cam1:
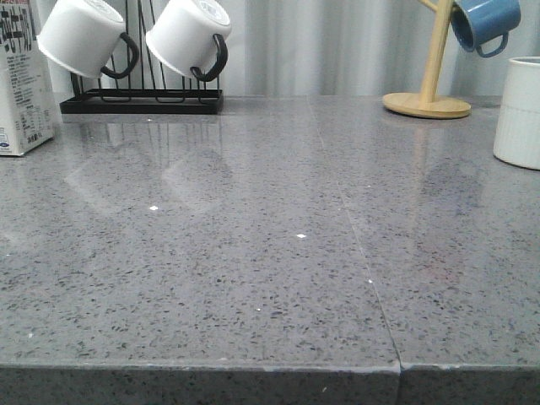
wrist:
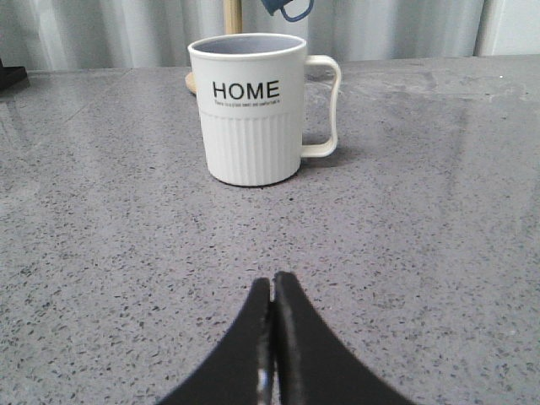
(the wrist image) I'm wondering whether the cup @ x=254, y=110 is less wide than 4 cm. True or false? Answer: false
